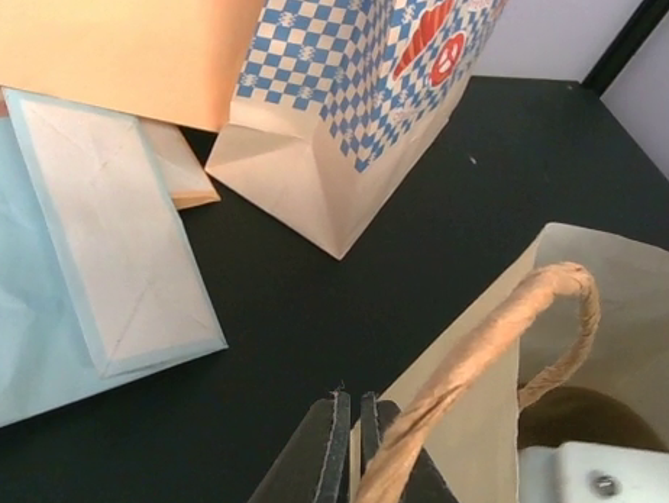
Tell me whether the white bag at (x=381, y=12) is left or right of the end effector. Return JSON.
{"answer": "right"}

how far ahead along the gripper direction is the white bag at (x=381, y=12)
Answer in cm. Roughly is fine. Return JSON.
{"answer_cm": 32}

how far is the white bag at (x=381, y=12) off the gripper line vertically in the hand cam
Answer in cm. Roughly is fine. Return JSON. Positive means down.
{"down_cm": -4}

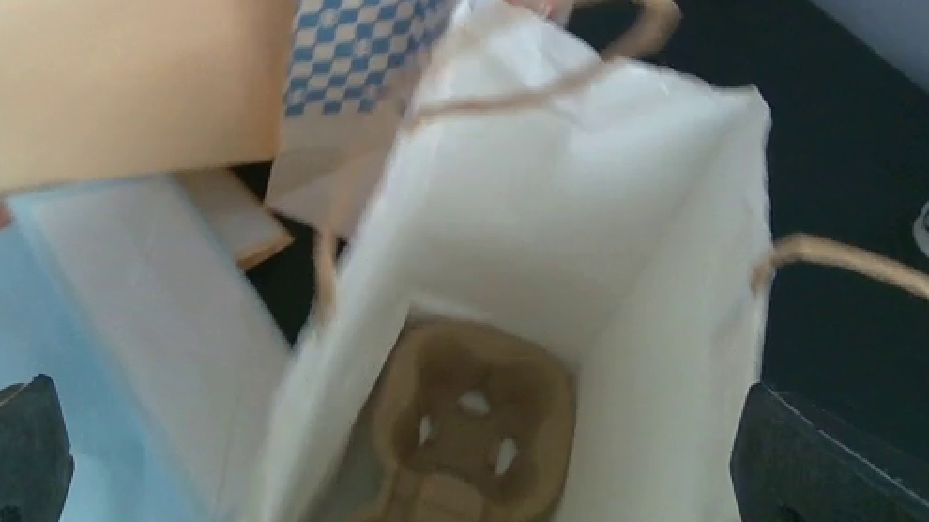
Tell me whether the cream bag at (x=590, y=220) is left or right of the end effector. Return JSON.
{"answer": "right"}

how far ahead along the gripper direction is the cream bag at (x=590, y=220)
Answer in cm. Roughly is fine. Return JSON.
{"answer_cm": 21}

